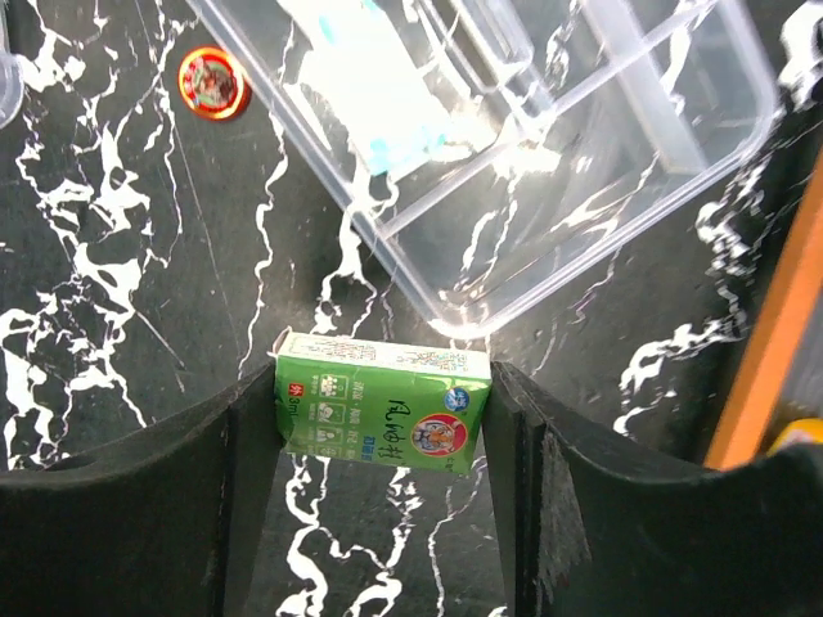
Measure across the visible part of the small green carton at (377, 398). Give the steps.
True size ≈ 3.3 cm
Endpoints: (372, 463), (383, 342)
Apparent size = √((383 − 372)² + (463 − 342)²) = 121 px
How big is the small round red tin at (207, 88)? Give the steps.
True size ≈ 2.4 cm
Endpoints: (189, 107), (234, 62)
Apparent size = √((234 − 189)² + (107 − 62)²) = 64 px
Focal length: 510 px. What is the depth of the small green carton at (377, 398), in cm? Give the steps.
Distance = focal length × true size ÷ apparent size = 510 × 3.3 ÷ 121 = 13.9 cm
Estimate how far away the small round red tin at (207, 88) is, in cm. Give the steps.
Distance = focal length × true size ÷ apparent size = 510 × 2.4 ÷ 64 = 19.1 cm
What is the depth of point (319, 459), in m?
0.249
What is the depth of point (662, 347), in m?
0.242
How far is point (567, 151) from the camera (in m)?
0.211
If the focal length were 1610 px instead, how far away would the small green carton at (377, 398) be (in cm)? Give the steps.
Distance = focal length × true size ÷ apparent size = 1610 × 3.3 ÷ 121 = 43.9 cm
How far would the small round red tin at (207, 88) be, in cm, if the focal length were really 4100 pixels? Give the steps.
Distance = focal length × true size ÷ apparent size = 4100 × 2.4 ÷ 64 = 153.8 cm
